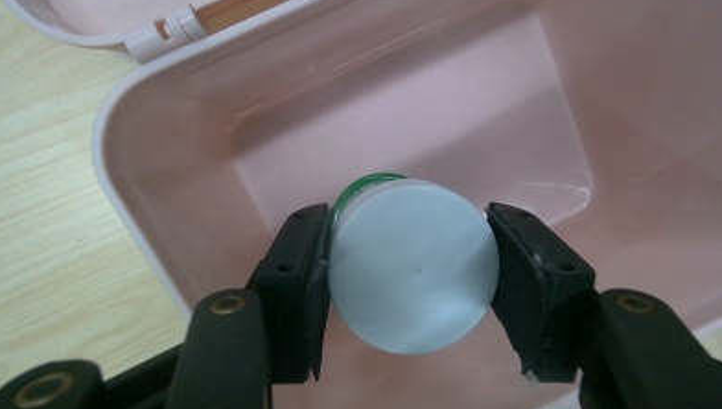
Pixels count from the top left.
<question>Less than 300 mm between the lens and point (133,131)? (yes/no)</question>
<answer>yes</answer>
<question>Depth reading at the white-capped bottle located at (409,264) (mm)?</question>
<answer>91 mm</answer>
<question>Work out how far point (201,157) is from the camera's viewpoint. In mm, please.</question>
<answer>195 mm</answer>
